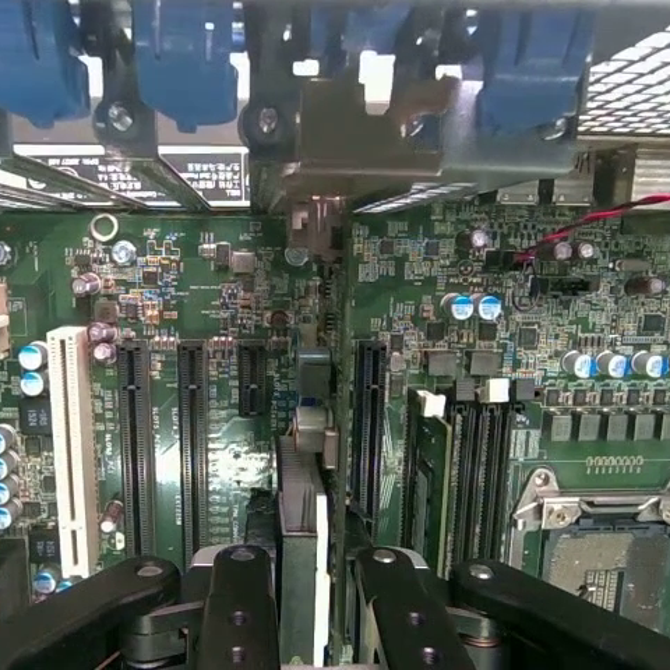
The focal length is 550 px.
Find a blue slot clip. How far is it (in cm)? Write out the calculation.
Location: (182, 57)
Edge pixels: (138, 67), (231, 64)
Size in the image = √((231 − 138)² + (67 − 64)²) = 93 px
Actual size ≈ 1.1 cm
Distance from the camera = focal length × actual size ÷ size in the image = 550 × 1.1 ÷ 93 = 6.5 cm
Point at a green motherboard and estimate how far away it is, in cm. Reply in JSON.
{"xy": [182, 279], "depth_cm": 18.9}
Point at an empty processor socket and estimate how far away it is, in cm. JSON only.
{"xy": [607, 539], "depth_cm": 20.8}
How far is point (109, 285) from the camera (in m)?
0.19
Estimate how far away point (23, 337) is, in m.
0.19
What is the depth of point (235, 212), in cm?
18.6
